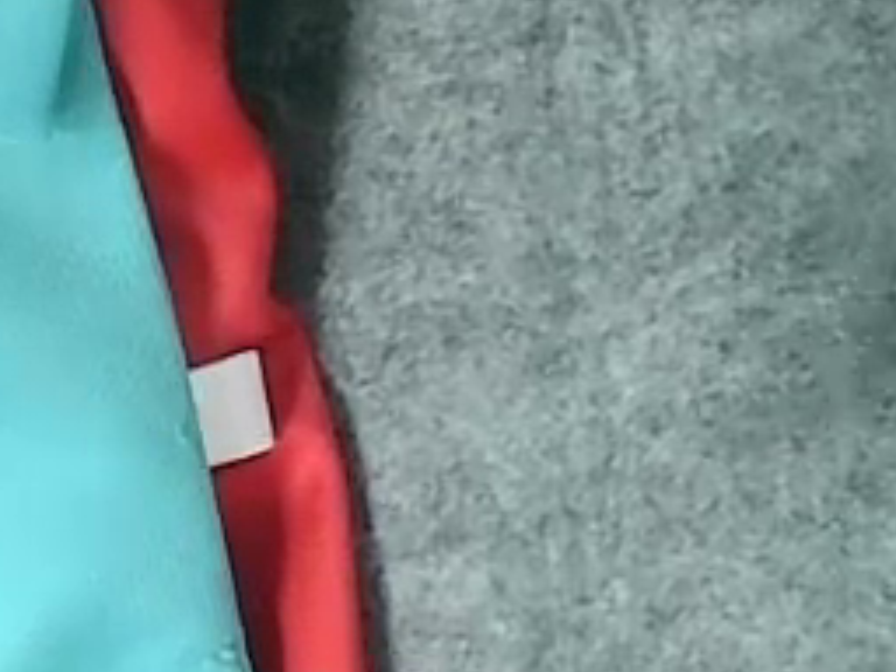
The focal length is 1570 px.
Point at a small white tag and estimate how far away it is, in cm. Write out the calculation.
Pixel: (229, 386)
Opposite edges: (224, 362), (243, 458)
Size in pixels = √((243 - 224)² + (458 - 362)²) = 98 px
Real size ≈ 1.3 cm
Distance from the camera = focal length × real size / size in pixels = 1570 × 1.3 / 98 = 20.8 cm
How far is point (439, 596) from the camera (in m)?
0.217
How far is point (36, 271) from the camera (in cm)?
18.2
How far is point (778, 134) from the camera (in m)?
0.201
